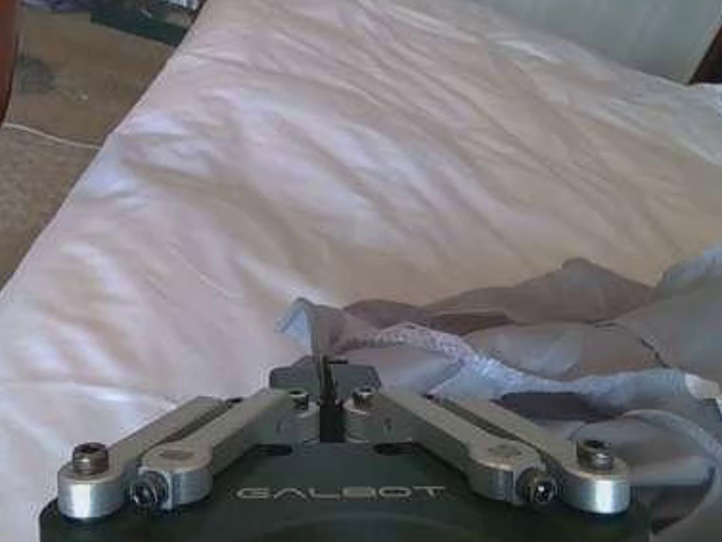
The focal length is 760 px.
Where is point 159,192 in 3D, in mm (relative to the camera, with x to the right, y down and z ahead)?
(-132, -51, 483)

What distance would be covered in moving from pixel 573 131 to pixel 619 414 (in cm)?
70.3

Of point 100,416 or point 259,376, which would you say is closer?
point 100,416

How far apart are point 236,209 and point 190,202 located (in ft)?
0.11

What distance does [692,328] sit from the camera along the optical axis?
17.65 inches

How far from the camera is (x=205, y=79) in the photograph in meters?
0.70

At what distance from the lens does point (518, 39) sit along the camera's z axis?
1.47 m

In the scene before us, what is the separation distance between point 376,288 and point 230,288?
0.11 meters

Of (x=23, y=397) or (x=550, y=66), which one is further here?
(x=550, y=66)

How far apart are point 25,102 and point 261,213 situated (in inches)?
67.08

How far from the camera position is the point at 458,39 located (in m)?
1.25

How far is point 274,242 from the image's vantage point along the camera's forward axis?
0.48m

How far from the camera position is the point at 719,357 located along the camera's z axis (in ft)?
1.45

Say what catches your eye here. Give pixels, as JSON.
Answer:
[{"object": "clothes", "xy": [657, 349]}]

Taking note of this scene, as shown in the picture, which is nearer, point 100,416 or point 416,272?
point 100,416

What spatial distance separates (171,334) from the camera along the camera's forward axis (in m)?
0.36

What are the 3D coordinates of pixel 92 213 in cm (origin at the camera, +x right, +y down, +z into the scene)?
(-16.5, -3.5, 45.1)

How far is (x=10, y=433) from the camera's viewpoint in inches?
11.10
